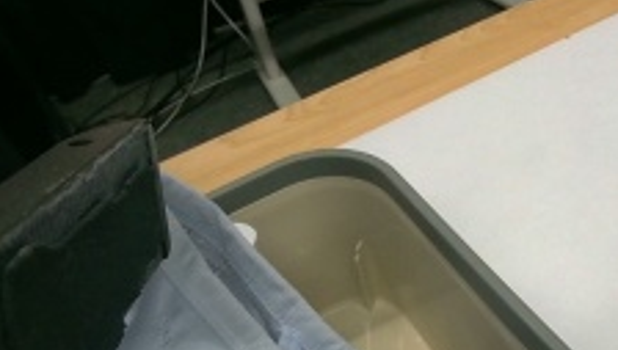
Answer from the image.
In terms of distance to the camera, between point (597,53) and point (533,246) the larger belongs to point (597,53).
The distance from the camera to point (241,78) minus the distance to point (255,158) comes out to 1.45 meters.
Relative to the camera, point (73,23) sits at a depth of 1.81 meters.
Measured point to point, point (597,53) and point (255,158) are 0.25 meters apart.
The camera is separated from point (464,20) by 1.79 meters.
The depth at point (200,117) is 1.77 meters.
